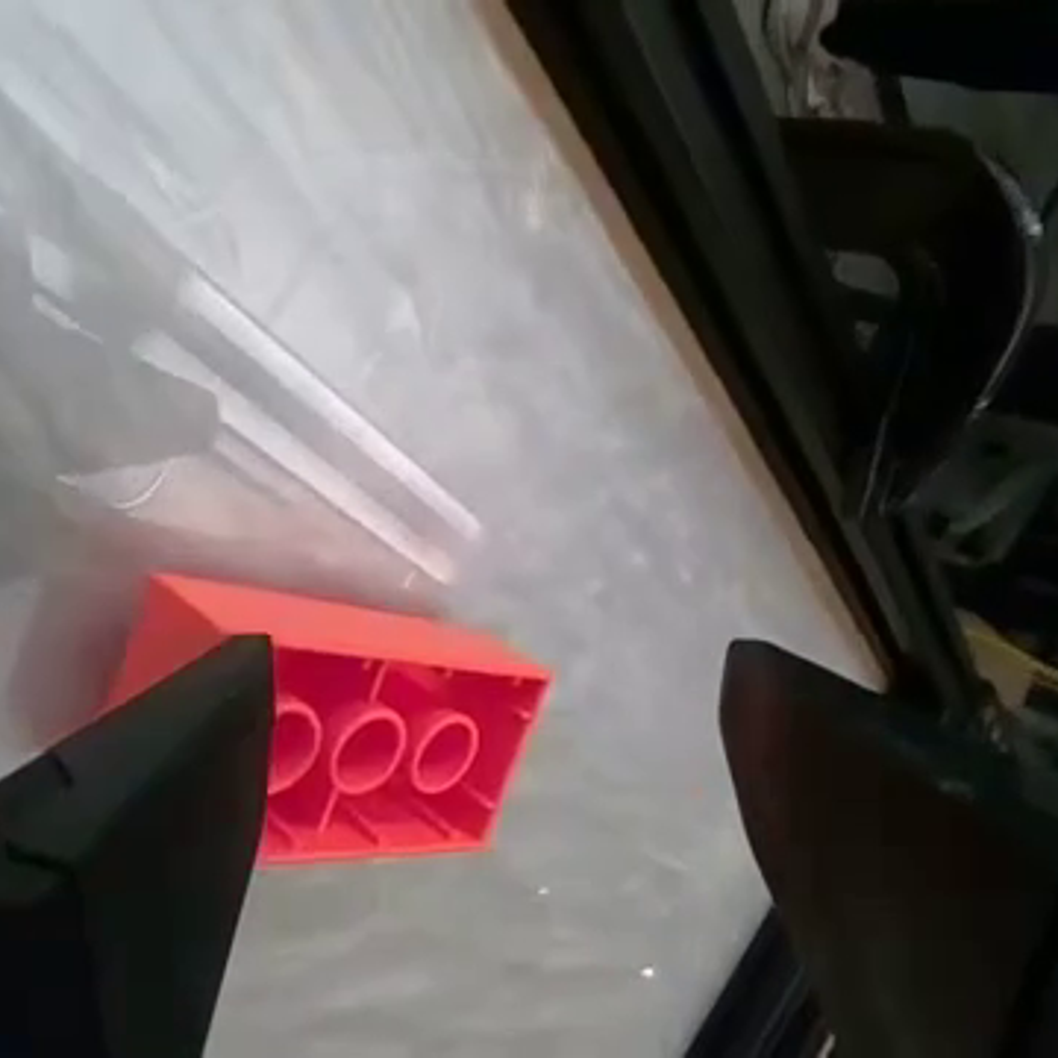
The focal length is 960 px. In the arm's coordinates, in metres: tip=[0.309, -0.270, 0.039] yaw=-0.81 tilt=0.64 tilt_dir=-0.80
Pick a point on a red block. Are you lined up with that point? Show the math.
Red block: at (412, 695)
Spot straight below the gripper: (295, 565)
Gap right in the picture ≈ 0.012 m
Gap up in the picture ≈ -0.020 m
Picture right, in the arm's axes = (cos(yaw), sin(yaw)) = (cos(-0.81), sin(-0.81)) = (0.689, -0.724)
Picture up, in the arm's axes = (-sin(yaw), cos(yaw)) = (0.724, 0.689)
Move = gap right · picture right + gap up · picture up = 0.012 · (0.689, -0.724) + (-0.020) · (0.724, 0.689) = (-0.006, -0.022) m
New position = tip + move = (0.309, -0.270) + (-0.006, -0.022) = (0.303, -0.292) m
Length of the move = √((-0.006)² + (-0.022)²) = 0.023 m
Lined up (within 0.02 m)? 0.023 ≥ 0.02, so no
